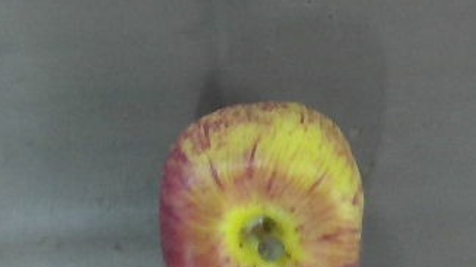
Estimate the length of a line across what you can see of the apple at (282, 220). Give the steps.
Real size ≈ 5.8 cm
Endpoints: (161, 220), (361, 220)
Size in the image = 361 - 161 = 200 px
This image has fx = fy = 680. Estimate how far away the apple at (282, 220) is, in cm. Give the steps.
Distance from the camera = focal length · real size / size in the image = 680 · 5.8 / 200 = 19.7 cm
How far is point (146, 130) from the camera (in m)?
0.254
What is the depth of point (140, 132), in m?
0.254
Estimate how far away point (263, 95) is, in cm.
25.4
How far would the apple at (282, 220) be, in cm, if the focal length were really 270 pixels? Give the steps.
Distance from the camera = focal length · real size / size in the image = 270 · 5.8 / 200 = 7.8 cm
